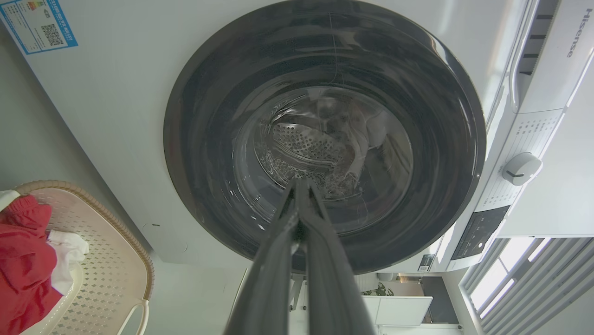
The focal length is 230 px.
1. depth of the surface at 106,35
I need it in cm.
30.6
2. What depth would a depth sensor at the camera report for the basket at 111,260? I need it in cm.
41.2
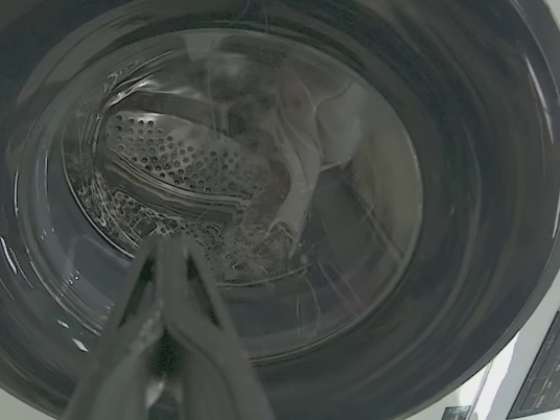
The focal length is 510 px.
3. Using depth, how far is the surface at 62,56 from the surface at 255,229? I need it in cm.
20.8
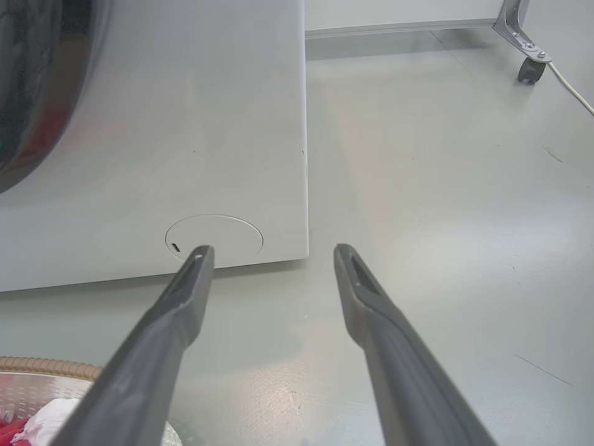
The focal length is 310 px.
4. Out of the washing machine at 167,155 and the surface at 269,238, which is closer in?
washing machine at 167,155
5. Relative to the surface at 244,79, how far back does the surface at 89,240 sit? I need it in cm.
10.3
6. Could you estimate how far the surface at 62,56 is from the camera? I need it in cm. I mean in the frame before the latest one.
30.4
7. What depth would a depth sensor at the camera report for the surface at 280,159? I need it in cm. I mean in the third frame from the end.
41.8
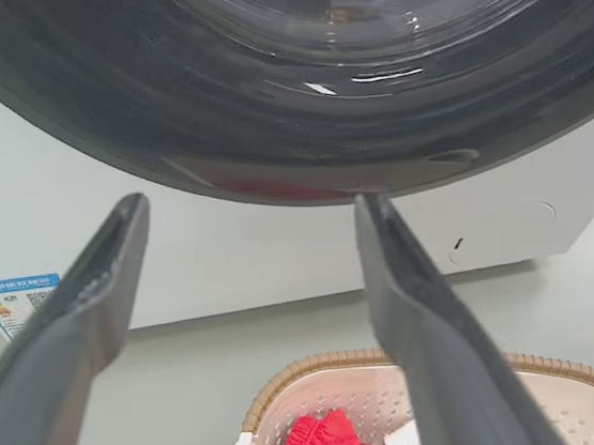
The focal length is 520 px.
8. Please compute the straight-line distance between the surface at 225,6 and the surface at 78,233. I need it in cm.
21.8
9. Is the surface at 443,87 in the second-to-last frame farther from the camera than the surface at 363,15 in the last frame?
Yes
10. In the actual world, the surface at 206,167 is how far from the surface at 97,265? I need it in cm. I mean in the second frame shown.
13.8
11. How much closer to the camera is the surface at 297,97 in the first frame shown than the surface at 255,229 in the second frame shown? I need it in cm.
10.9
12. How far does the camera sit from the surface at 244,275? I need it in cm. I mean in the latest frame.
48.8
